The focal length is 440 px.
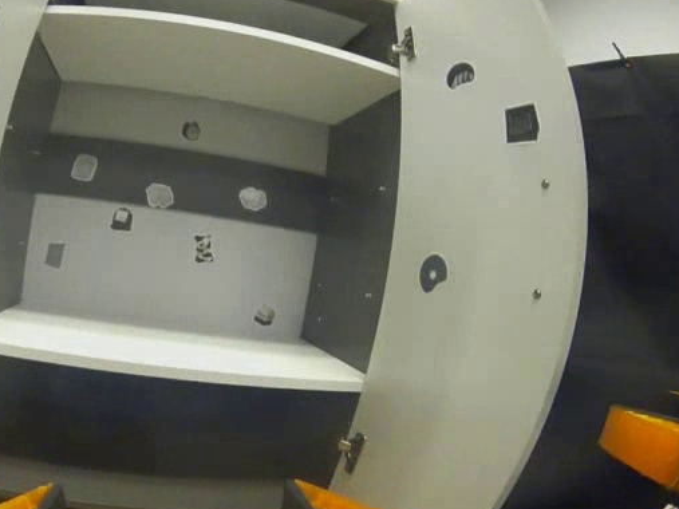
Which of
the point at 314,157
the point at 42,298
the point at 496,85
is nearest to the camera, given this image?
the point at 496,85

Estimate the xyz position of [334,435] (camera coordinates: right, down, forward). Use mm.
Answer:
(8, 266, 523)

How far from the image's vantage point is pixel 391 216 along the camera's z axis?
56.2 centimetres

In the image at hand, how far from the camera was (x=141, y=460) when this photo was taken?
18.10 inches

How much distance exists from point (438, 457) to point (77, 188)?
2.189 feet

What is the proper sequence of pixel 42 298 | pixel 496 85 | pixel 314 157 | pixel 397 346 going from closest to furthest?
pixel 496 85 → pixel 397 346 → pixel 42 298 → pixel 314 157

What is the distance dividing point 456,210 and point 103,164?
0.546 metres

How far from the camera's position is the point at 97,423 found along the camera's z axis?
0.517 m

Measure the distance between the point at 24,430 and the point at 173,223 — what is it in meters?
0.443

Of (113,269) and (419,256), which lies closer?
(419,256)

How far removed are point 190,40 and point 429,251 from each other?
412mm

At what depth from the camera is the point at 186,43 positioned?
48.3cm

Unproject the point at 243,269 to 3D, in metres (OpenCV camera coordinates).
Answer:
(-0.164, 0.030, 0.716)

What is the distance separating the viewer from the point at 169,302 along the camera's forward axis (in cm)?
65.9

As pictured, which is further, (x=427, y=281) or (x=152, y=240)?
(x=152, y=240)

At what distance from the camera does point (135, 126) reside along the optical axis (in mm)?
643

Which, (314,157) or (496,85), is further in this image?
(314,157)

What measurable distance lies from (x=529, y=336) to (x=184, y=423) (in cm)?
55.1

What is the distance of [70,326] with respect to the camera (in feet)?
1.555

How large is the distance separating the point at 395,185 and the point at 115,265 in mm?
455

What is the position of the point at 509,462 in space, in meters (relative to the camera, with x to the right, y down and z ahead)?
(0.153, 0.173, 0.289)

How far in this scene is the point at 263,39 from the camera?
0.478 metres

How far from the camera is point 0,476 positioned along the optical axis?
0.304m
